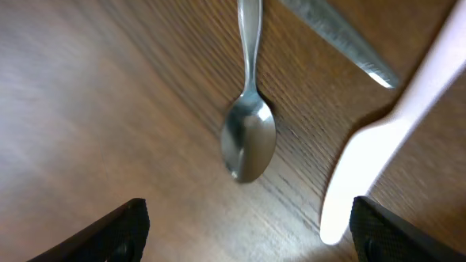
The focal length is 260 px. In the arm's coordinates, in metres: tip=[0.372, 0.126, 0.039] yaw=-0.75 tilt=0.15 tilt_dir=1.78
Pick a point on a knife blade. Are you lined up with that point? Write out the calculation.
Knife blade: at (330, 28)
Where the gripper would land: (260, 156)
Offset right in the image ≈ 0.029 m
Offset up in the image ≈ 0.063 m
Image right, in the arm's axes = (cos(yaw), sin(yaw)) = (cos(-0.75), sin(-0.75)) = (0.732, -0.682)
Image up, in the arm's axes = (-sin(yaw), cos(yaw)) = (0.682, 0.732)
Move = offset right × image right + offset up × image up = 0.029 × (0.732, -0.682) + 0.063 × (0.682, 0.732) = (0.064, 0.026) m
New position = tip + move = (0.372, 0.126) + (0.064, 0.026) = (0.436, 0.152) m
Length of the move = √(0.064² + 0.026²) = 0.069 m
Lined up (within 0.02 m)? 0.069 ≥ 0.02, so no
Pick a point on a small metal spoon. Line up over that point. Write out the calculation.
Small metal spoon: at (250, 135)
Where the gripper would land: (260, 156)
Offset right in the image ≈ -0.005 m
Offset up in the image ≈ 0.012 m
Image right, in the arm's axes = (cos(yaw), sin(yaw)) = (cos(-0.75), sin(-0.75)) = (0.732, -0.682)
Image up, in the arm's axes = (-sin(yaw), cos(yaw)) = (0.682, 0.732)
Move = offset right × image right + offset up × image up = -0.005 × (0.732, -0.682) + 0.012 × (0.682, 0.732) = (0.005, 0.012) m
New position = tip + move = (0.372, 0.126) + (0.005, 0.012) = (0.377, 0.138) m
Length of the move = √(0.005² + 0.012²) = 0.013 m
Already lined up (within 0.02 m)? 0.013 < 0.02, so yes
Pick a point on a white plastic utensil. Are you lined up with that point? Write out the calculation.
White plastic utensil: at (393, 127)
Where the gripper would land: (260, 156)
Offset right in the image ≈ 0.064 m
Offset up in the image ≈ 0.019 m
Image right, in the arm's axes = (cos(yaw), sin(yaw)) = (cos(-0.75), sin(-0.75)) = (0.732, -0.682)
Image up, in the arm's axes = (-sin(yaw), cos(yaw)) = (0.682, 0.732)
Move = offset right × image right + offset up × image up = 0.064 × (0.732, -0.682) + 0.019 × (0.682, 0.732) = (0.060, -0.030) m
New position = tip + move = (0.372, 0.126) + (0.060, -0.030) = (0.432, 0.096) m
Length of the move = √(0.060² + (-0.030)²) = 0.067 m
Lined up (within 0.02 m)? 0.067 ≥ 0.02, so no
